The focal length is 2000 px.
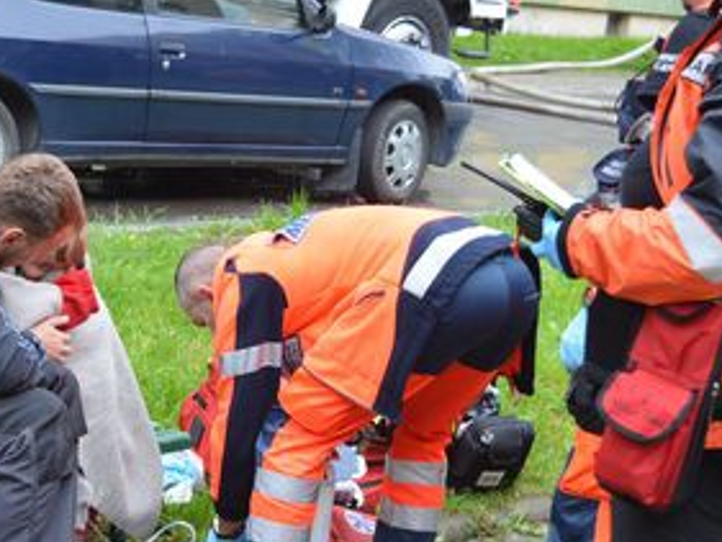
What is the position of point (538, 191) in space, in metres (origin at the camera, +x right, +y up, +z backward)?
(0.31, 0.14, -3.54)

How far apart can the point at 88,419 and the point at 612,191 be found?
157 cm

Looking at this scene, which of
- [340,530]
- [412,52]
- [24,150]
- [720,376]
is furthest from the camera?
[412,52]

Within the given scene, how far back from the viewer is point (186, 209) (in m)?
10.7

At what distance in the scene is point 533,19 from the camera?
2580 cm

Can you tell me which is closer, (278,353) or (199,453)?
(278,353)

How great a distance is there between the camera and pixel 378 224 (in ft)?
14.9

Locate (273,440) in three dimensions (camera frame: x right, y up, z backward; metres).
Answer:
(-0.20, -0.38, -4.53)

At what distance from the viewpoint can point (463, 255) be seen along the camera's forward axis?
4.44 metres

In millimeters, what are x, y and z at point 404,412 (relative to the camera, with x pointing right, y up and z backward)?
(105, -340, -4820)

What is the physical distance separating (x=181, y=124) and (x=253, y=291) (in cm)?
594

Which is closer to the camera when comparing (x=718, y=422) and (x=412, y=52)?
(x=718, y=422)

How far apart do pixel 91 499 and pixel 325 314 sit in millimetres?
793

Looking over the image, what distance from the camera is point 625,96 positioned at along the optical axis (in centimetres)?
470

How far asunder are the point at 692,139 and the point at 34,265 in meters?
1.87

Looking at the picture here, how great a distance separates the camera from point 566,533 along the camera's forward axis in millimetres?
4286

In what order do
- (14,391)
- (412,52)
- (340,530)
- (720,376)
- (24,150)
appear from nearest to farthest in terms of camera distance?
(720,376)
(14,391)
(340,530)
(24,150)
(412,52)

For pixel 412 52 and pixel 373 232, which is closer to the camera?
pixel 373 232

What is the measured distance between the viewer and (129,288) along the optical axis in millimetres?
7479

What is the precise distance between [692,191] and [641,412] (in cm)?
37

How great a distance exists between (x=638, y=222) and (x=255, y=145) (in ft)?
25.3

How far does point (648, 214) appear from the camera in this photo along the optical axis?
124 inches

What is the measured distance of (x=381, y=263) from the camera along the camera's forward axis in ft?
14.6
